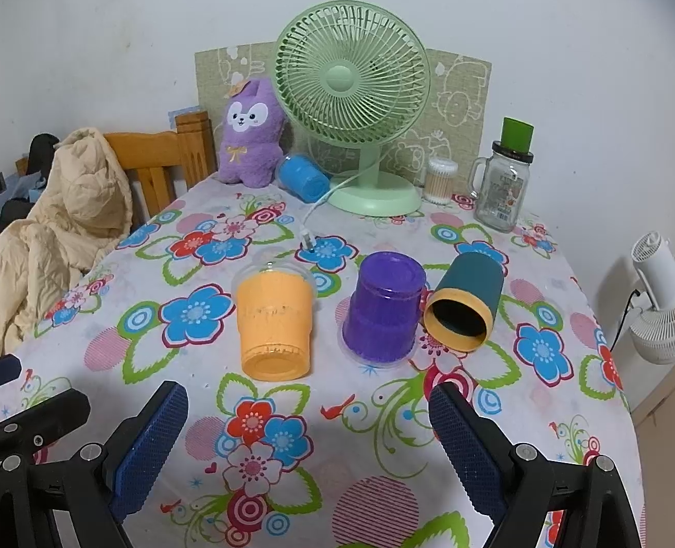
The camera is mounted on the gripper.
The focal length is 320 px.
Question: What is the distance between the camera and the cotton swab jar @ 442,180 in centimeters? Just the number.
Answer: 52.8

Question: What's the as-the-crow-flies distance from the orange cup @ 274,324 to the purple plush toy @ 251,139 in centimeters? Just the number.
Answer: 43.1

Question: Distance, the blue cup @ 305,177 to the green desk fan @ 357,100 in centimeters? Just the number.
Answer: 17.0

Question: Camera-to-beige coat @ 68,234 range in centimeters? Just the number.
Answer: 53.8

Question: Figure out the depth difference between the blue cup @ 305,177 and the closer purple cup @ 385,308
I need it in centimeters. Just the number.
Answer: 26.2

